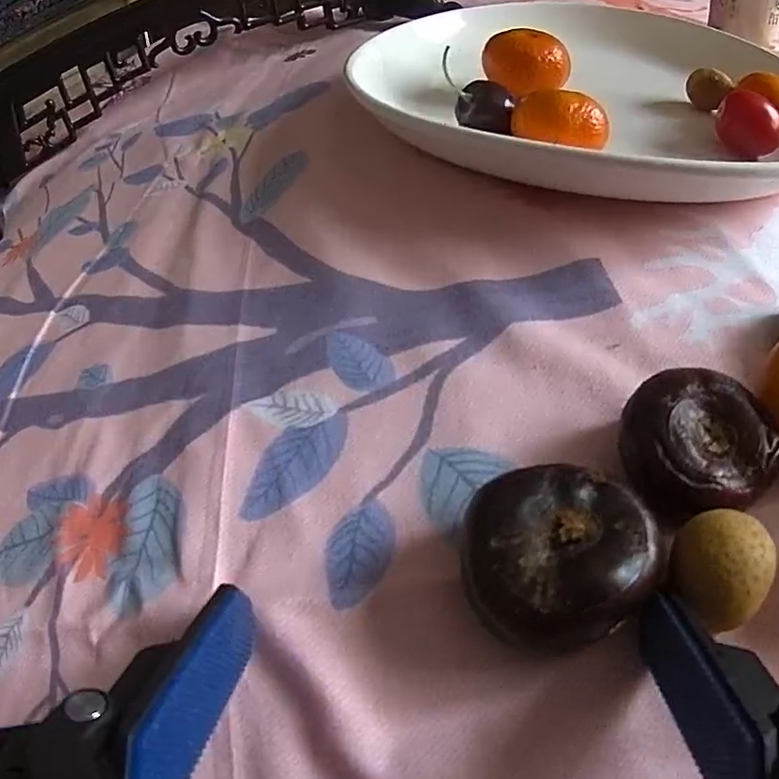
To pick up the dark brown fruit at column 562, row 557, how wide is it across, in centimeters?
4.2 centimetres
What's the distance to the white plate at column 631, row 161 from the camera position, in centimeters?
16.5 centimetres
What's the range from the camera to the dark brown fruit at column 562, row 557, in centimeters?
10.9 centimetres
